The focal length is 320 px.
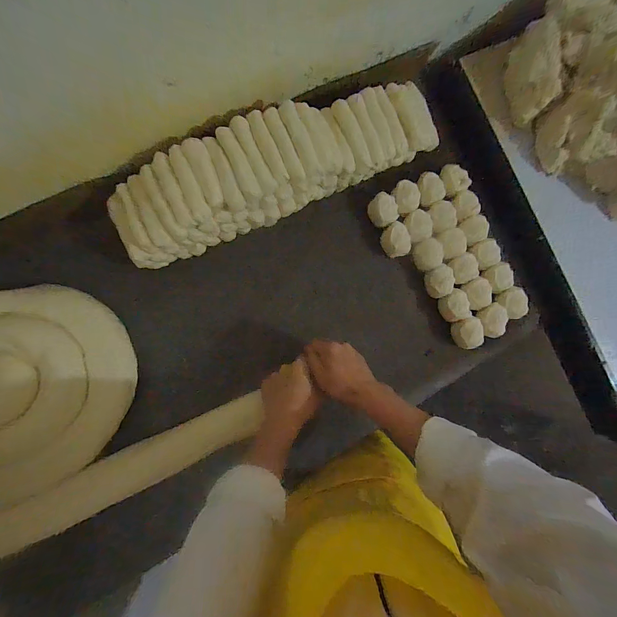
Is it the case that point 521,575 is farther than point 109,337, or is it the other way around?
point 109,337

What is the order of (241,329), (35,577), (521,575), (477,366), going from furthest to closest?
(241,329), (477,366), (35,577), (521,575)

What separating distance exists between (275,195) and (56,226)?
38.0 cm

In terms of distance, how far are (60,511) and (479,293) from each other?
791mm

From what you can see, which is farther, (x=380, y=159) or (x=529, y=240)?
(x=529, y=240)

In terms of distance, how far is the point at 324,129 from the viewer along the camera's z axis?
0.542 meters

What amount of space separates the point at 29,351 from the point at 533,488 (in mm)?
671

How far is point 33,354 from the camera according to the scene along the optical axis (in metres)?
0.483

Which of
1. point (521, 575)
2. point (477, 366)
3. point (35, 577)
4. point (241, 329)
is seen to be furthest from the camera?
point (241, 329)

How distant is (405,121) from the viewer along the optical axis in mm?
573

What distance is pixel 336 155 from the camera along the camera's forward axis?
540 millimetres

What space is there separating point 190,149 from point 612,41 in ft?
2.306

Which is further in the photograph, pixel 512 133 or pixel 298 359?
pixel 512 133

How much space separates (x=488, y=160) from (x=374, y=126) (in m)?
0.287

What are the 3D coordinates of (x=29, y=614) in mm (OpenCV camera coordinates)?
(-379, 416, 440)

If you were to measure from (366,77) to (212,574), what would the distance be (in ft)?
2.513

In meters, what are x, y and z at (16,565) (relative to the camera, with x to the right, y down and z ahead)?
(-0.402, 0.354, 0.445)

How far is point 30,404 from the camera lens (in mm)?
482

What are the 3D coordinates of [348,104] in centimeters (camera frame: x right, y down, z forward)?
(6.8, -34.8, 55.4)

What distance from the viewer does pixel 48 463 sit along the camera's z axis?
49.0cm

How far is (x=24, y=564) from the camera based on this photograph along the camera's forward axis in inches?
17.76

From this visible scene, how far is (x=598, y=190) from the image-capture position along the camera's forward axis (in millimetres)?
627

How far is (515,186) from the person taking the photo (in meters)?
0.651
